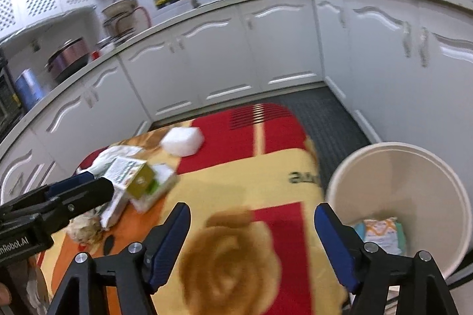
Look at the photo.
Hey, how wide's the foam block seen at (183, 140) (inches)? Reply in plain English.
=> Side to side, the width of the foam block seen at (183, 140) is about 2.0in.
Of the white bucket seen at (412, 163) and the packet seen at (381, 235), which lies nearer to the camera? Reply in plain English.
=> Comparing the white bucket seen at (412, 163) with the packet seen at (381, 235), the nearer to the camera is the white bucket.
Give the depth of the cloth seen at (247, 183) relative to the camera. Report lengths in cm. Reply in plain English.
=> Along the camera's viewing axis, the cloth seen at (247, 183) is 24.8cm out.
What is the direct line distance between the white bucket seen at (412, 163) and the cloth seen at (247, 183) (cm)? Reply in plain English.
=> In the real scene, the white bucket seen at (412, 163) and the cloth seen at (247, 183) are separated by 32.1cm, point to point.
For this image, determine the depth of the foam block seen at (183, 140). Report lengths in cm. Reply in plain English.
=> Along the camera's viewing axis, the foam block seen at (183, 140) is 30.4cm out.
